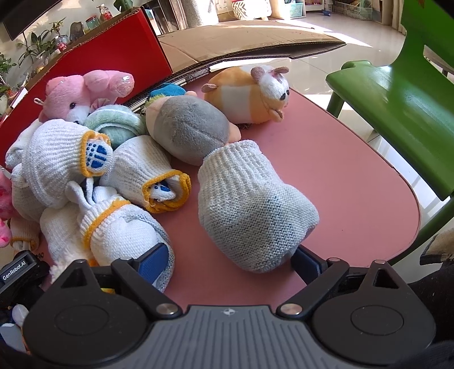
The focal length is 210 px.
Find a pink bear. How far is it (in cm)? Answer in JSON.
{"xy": [74, 96], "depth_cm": 14.9}
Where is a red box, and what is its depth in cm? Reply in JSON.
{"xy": [113, 45], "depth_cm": 17.9}
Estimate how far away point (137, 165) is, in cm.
16.3
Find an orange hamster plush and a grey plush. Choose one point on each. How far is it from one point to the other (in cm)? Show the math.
Orange hamster plush: pixel (250, 94), depth ≈ 18.7 cm
Grey plush: pixel (190, 127), depth ≈ 16.2 cm
Offset across the image ≈ 6.8 cm
Depth offset = 18.7 - 16.2 = 2.5 cm
Distance = sqrt(offset across the image^2 + depth offset^2) = sqrt(6.8^2 + 2.5^2) = 7.2 cm
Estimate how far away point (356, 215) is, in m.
0.154
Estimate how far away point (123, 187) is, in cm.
17.1
